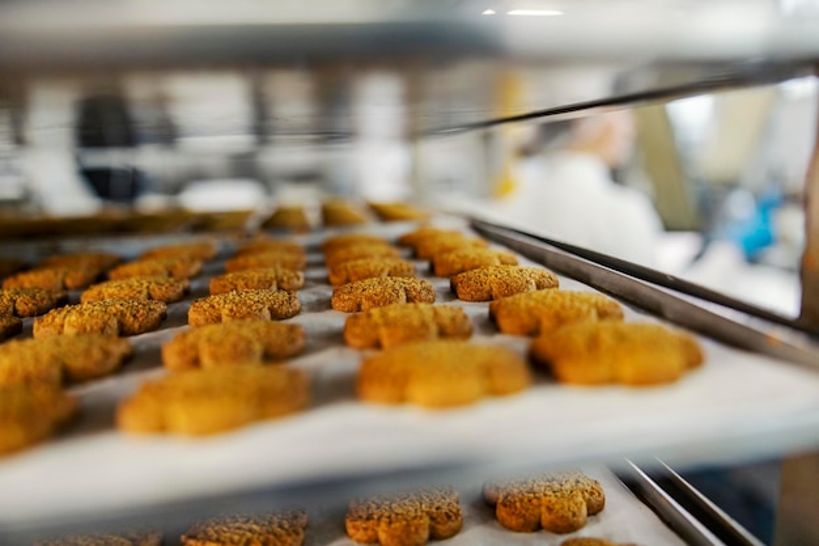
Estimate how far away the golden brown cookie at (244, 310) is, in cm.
45.6
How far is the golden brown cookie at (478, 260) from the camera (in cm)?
57.4
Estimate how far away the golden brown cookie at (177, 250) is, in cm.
71.4
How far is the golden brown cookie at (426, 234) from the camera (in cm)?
72.5
